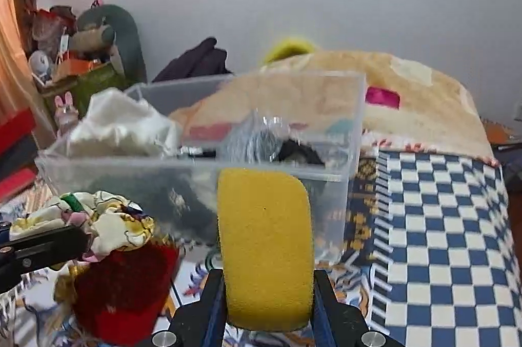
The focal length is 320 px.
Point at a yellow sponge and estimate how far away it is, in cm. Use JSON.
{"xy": [263, 242], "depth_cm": 11.5}
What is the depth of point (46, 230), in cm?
14.6
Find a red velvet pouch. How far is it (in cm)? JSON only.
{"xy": [119, 294], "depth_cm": 19.0}
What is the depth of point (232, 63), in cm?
160.4
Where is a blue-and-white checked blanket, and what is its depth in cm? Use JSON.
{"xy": [443, 253], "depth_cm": 18.7}
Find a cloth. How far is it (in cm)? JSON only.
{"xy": [114, 222], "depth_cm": 16.9}
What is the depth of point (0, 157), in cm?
86.2
